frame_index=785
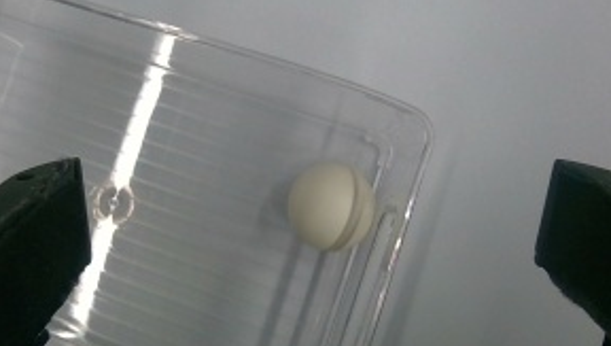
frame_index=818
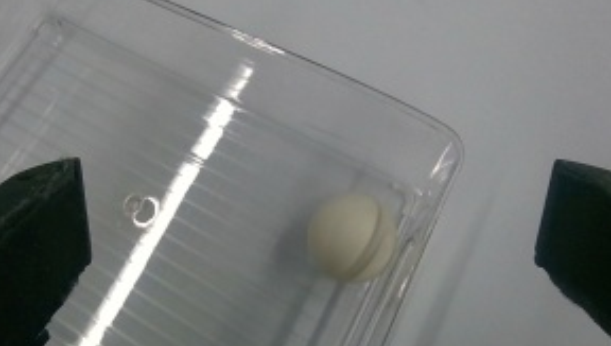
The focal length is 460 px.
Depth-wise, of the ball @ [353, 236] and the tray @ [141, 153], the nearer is the ball.
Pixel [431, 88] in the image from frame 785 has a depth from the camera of 246 mm.
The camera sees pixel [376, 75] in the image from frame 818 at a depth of 268 mm.
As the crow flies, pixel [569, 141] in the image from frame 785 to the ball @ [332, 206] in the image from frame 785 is 137 mm.
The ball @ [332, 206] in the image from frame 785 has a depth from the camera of 200 mm.
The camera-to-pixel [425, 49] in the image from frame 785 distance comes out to 246 mm.
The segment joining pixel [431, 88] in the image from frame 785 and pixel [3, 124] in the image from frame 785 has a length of 235 mm.
